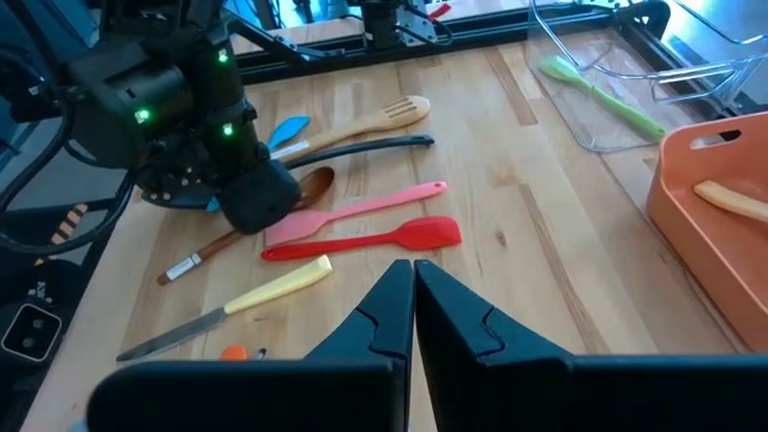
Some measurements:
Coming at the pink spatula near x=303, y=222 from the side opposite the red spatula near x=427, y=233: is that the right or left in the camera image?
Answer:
left
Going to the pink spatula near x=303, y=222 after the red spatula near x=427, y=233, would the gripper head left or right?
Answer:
left
